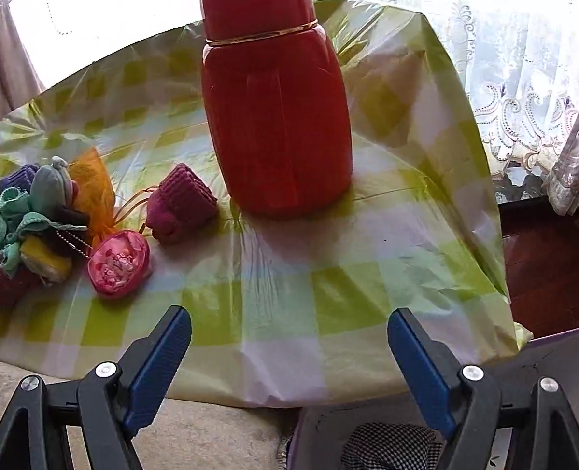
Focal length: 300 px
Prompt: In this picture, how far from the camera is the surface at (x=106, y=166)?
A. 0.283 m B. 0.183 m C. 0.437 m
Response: C. 0.437 m

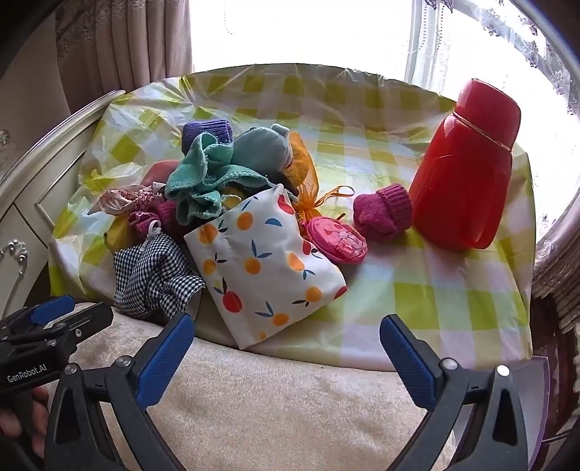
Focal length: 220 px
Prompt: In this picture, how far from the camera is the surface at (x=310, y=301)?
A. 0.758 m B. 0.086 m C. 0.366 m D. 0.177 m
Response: D. 0.177 m

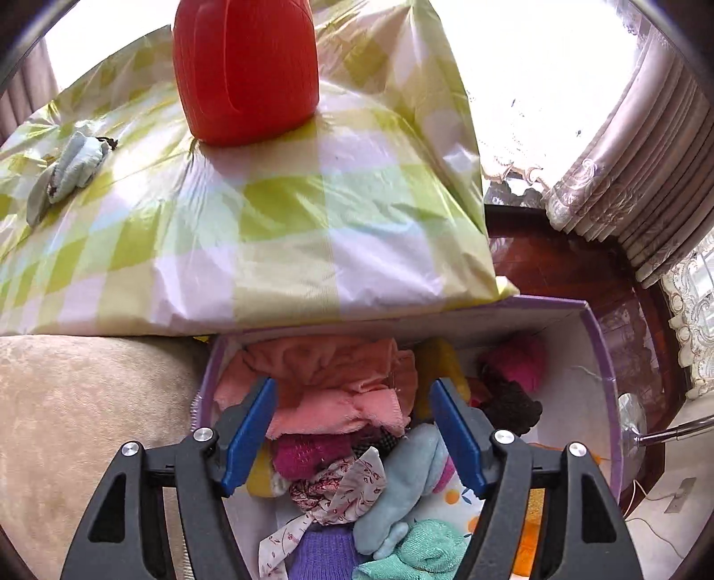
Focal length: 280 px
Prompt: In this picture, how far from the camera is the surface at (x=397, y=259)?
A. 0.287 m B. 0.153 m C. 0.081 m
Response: B. 0.153 m

